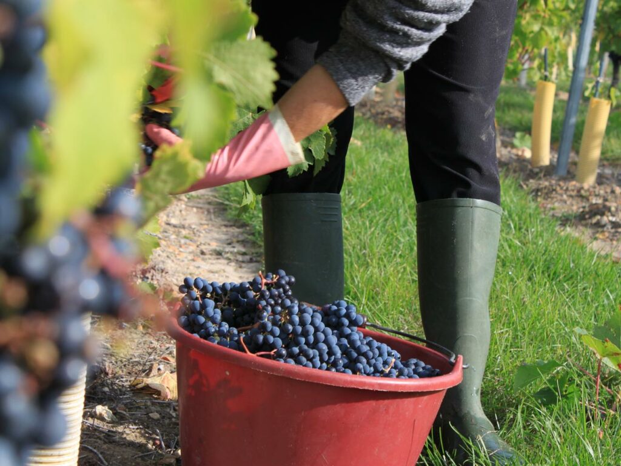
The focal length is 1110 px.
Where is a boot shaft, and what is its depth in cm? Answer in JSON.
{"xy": [458, 283], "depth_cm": 165.3}
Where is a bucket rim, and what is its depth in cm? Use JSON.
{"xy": [325, 374], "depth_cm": 133.9}
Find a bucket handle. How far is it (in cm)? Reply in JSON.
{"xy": [417, 338], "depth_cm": 155.4}
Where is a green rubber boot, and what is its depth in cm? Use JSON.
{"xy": [306, 242], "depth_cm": 173.7}
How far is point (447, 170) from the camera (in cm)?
163.2
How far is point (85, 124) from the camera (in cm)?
75.3
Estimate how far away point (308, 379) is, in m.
1.337
